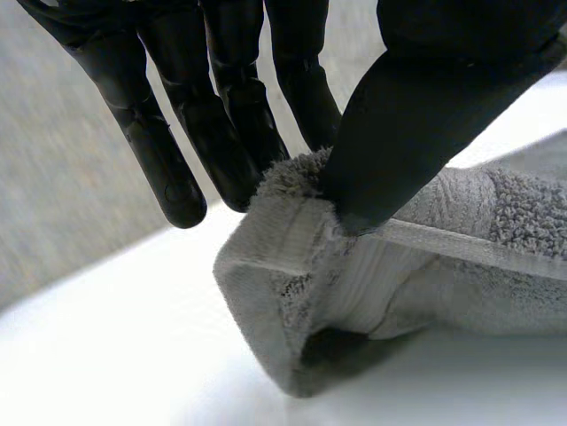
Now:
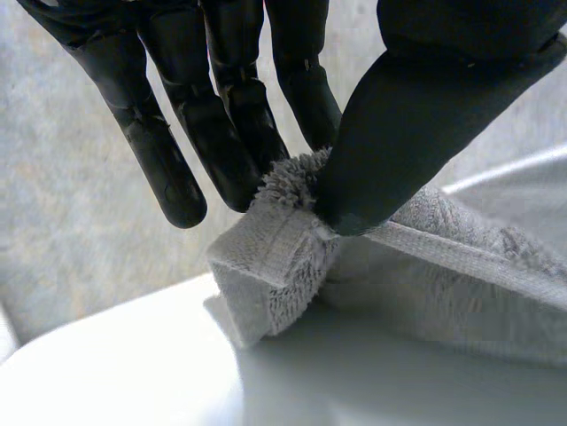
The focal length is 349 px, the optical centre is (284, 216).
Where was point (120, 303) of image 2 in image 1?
[70, 274]
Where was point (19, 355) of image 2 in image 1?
out of view
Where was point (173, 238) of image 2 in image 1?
[107, 215]
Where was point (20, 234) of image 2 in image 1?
out of view
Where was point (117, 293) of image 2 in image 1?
[65, 267]
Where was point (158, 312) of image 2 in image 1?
[107, 281]
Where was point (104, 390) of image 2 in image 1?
[81, 344]
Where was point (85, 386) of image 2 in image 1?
[65, 344]
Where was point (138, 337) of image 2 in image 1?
[96, 303]
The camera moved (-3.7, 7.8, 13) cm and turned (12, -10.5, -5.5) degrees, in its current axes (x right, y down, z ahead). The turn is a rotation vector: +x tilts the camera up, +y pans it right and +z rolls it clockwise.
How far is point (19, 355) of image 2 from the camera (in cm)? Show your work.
In image 1: out of view, so can't triangulate
Depth: about 44.6 cm
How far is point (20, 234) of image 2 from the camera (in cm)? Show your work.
In image 1: out of view, so can't triangulate
Depth: about 49.7 cm
